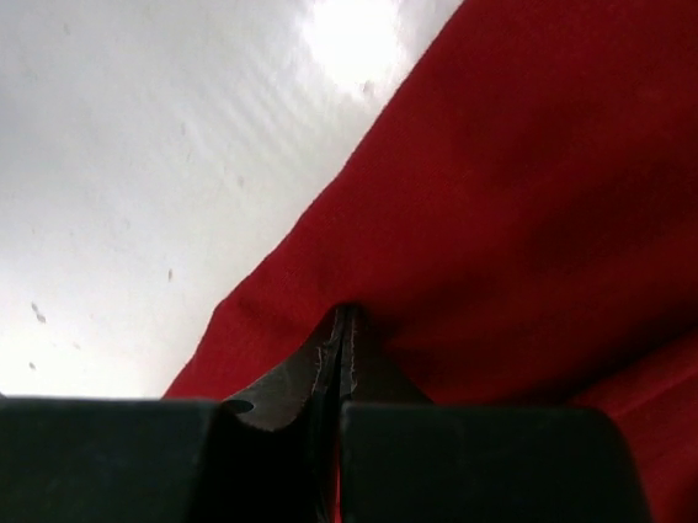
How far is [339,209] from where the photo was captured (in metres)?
0.125

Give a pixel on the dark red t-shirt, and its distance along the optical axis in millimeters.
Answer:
(552,187), 103 millimeters

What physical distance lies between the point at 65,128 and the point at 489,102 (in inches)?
4.95

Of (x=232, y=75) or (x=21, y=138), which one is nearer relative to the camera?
(x=232, y=75)

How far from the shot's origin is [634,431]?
0.121 metres

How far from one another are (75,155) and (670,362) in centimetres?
17.6

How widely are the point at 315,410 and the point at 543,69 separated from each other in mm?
77

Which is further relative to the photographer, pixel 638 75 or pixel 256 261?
pixel 256 261

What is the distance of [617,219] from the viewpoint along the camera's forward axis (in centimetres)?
10.3

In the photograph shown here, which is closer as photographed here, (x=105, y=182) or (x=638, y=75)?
(x=638, y=75)

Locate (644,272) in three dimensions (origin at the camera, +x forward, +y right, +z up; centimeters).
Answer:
(10.6, 6.6, -0.2)

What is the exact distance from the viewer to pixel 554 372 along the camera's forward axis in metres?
0.125

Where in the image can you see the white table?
(121,150)

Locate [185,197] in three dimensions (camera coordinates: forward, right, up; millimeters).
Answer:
(146, -49, 19)

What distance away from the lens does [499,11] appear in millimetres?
92

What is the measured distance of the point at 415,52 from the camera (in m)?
0.103

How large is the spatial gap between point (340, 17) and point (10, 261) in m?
0.167

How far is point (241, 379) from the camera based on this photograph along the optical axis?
163mm

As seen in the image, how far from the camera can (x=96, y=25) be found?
12.7cm
